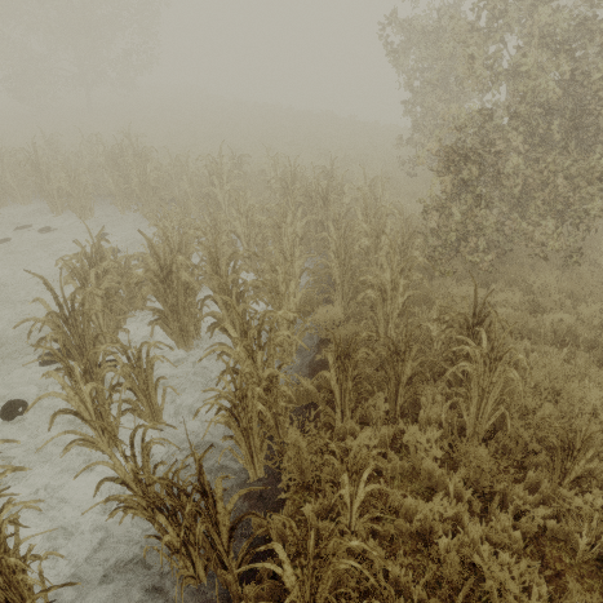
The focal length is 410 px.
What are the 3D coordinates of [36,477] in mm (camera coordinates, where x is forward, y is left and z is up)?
(5253, 3146, -2074)

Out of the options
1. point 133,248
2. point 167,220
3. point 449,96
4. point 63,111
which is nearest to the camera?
point 167,220

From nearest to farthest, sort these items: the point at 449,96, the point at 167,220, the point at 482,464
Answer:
the point at 482,464, the point at 167,220, the point at 449,96

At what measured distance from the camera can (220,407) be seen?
456 centimetres

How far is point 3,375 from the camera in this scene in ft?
22.3

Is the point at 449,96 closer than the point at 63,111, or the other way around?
the point at 449,96

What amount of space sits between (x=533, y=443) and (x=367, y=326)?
9.45 ft

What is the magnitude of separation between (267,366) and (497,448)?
9.32 ft

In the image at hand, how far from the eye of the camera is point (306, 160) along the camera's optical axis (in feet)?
50.8

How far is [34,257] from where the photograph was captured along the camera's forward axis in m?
10.2

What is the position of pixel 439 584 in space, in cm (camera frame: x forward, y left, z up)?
(384, -125, -251)

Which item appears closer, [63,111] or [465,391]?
[465,391]

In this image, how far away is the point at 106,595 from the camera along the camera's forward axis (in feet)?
13.3

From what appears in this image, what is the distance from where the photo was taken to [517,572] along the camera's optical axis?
11.5 ft

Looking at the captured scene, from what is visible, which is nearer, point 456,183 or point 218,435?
point 218,435

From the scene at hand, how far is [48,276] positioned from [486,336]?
9092 millimetres

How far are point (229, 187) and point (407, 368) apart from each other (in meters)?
6.72

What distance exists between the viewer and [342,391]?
4.88 m

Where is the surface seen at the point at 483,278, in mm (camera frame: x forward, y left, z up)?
(7921, -3579, 473)

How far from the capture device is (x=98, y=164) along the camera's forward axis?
1272 centimetres

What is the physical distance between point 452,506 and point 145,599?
294 centimetres

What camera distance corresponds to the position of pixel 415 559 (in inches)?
158

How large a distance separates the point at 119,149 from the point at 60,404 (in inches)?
354
